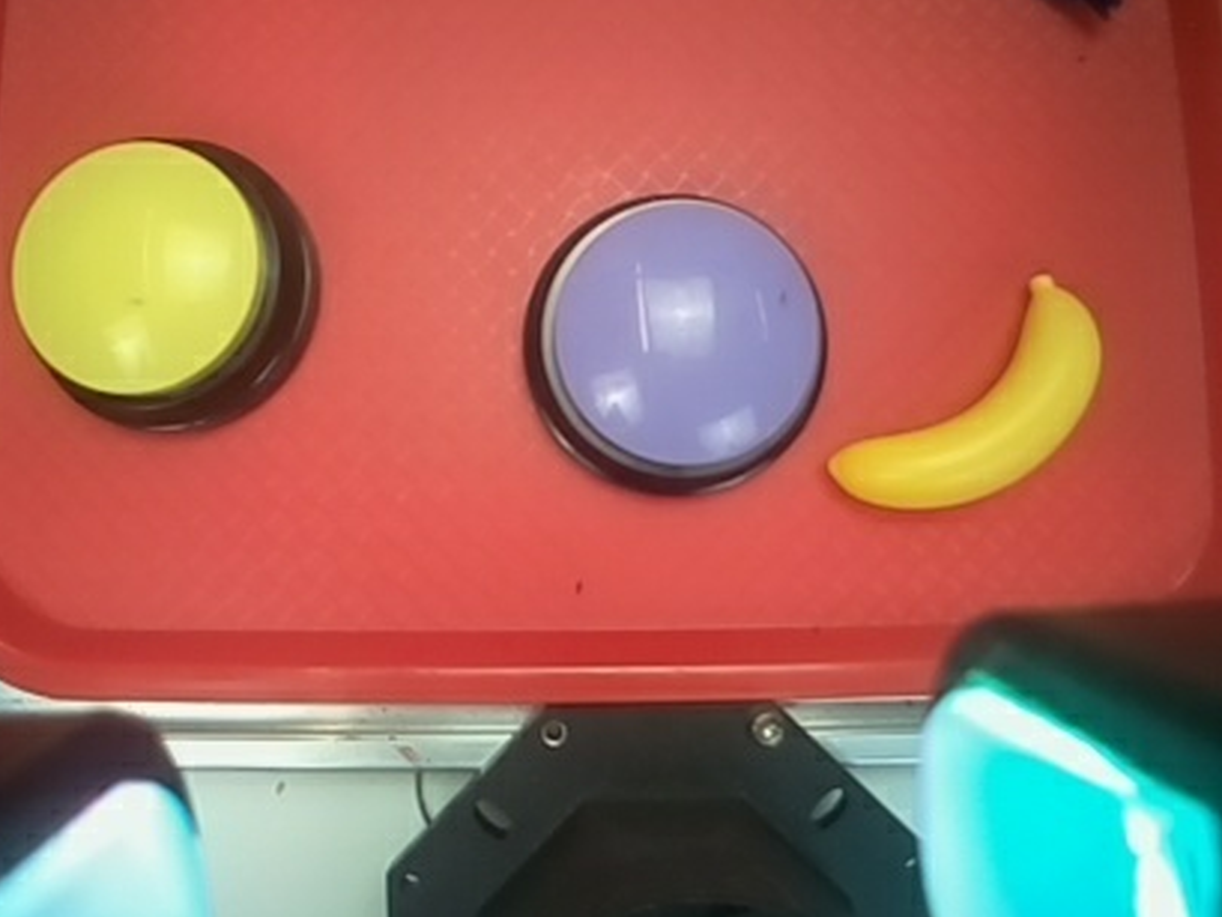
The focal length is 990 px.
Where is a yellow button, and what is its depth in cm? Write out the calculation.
Pixel: (141, 246)
Edge pixels: (13, 268), (267, 268)
Size in pixels = 267 - 13 = 254 px
Physical size ≈ 7.1 cm
Distance = focal length × physical size / size in pixels = 990 × 7.1 / 254 = 27.7 cm
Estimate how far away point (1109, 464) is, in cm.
29.5
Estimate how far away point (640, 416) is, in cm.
27.2
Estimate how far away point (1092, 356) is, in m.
0.29
